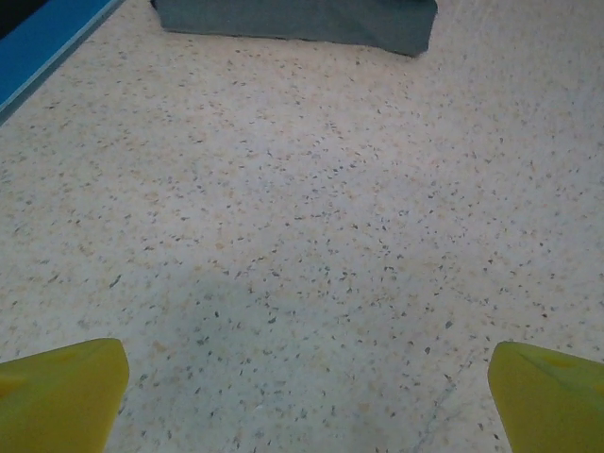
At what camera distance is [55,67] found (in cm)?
28.6

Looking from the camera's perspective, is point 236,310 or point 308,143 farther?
point 308,143

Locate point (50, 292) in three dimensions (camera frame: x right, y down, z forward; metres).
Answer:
(-0.131, 0.035, 0.190)

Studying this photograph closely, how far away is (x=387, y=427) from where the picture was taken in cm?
16.5

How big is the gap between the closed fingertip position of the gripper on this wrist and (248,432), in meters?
0.092

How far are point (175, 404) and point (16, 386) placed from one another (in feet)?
0.351

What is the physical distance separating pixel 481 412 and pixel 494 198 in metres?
0.129

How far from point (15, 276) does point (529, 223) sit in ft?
0.974

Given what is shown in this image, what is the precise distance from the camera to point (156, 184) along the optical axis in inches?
8.98

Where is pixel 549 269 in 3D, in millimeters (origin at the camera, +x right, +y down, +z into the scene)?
(143, 25, 209)

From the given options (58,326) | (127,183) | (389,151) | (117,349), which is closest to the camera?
(117,349)

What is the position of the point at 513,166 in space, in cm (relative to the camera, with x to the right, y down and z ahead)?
(14.5, -4.1, 24.9)

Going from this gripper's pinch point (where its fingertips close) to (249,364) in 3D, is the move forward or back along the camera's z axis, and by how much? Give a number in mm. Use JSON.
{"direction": "forward", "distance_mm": 83}

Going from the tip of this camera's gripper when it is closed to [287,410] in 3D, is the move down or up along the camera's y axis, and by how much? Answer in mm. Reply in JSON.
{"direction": "down", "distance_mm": 50}

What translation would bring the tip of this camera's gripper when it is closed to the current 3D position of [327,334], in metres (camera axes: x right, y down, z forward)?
(0.011, 0.020, 0.092)

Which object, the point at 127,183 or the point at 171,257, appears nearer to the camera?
the point at 171,257

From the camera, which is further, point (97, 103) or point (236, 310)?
point (97, 103)

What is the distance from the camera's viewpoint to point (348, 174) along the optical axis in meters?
0.239

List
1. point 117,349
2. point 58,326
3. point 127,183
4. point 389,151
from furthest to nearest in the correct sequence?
point 389,151, point 127,183, point 58,326, point 117,349

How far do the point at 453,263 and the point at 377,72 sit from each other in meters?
0.171

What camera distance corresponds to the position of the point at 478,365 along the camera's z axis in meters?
0.180

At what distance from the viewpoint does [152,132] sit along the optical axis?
0.824ft

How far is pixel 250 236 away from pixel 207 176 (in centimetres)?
5.2

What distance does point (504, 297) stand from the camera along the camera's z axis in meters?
0.199

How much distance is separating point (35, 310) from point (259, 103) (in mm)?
189

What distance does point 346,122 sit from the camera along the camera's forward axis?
26.4cm

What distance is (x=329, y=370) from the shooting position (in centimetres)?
17.6
